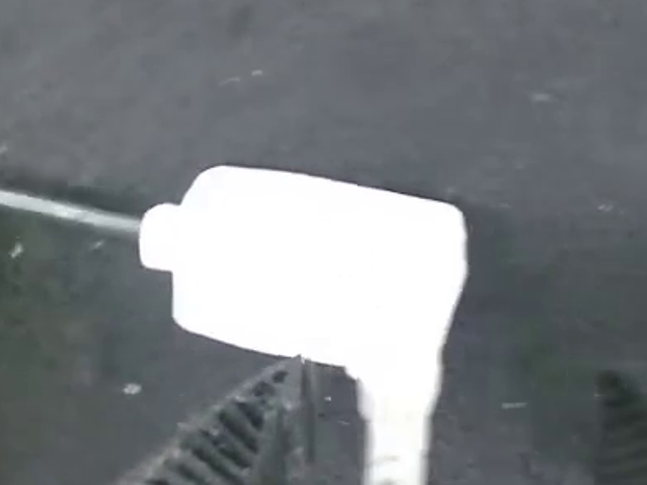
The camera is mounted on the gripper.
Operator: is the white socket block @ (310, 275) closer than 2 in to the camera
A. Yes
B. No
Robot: B
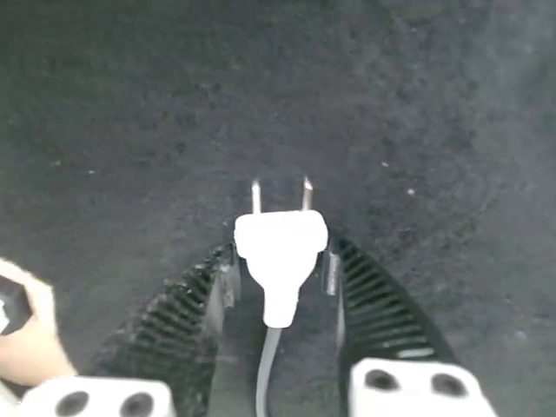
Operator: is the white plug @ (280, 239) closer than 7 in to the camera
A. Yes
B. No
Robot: A
